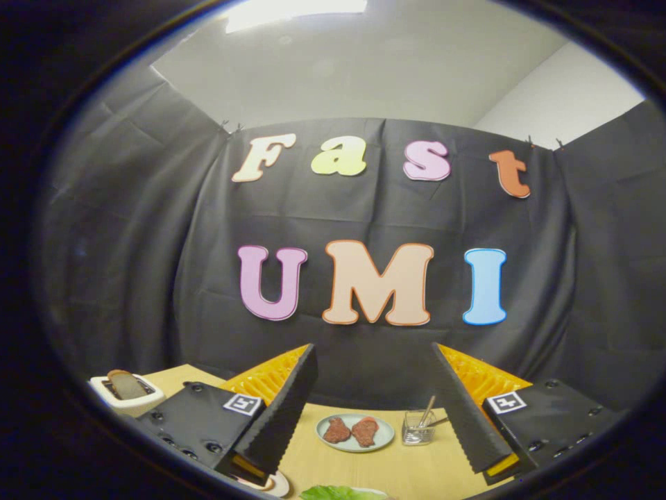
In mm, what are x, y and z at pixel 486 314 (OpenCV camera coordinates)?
(468, 231, 562)

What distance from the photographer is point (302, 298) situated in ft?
2.420

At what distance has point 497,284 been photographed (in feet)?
1.874

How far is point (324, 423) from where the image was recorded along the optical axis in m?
0.451

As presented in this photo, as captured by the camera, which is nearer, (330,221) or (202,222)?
(330,221)

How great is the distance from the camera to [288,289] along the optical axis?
751mm

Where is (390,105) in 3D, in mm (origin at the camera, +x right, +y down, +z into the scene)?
(409, -1461, 1557)

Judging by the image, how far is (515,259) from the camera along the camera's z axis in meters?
0.576

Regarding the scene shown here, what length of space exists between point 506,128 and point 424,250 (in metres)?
1.512

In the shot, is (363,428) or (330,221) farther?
(330,221)

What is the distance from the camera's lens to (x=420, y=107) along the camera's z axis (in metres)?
1.510

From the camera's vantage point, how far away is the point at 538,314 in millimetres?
493

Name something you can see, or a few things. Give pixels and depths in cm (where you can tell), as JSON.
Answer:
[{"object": "small pale blue plate", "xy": [384, 437]}, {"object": "light wooden table", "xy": [408, 465]}, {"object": "white toaster", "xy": [121, 392]}, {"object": "black cloth wall", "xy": [374, 229], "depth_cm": 71.4}, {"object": "clear glass cup", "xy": [417, 427]}, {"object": "leafy greens", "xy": [336, 493]}]

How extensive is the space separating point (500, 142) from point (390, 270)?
2.733ft

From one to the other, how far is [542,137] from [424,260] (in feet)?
4.005

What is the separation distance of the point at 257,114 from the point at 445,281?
2.221 metres

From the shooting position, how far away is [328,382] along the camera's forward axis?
2.172 ft

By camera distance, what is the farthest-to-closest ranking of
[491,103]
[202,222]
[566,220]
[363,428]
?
[491,103] → [202,222] → [566,220] → [363,428]
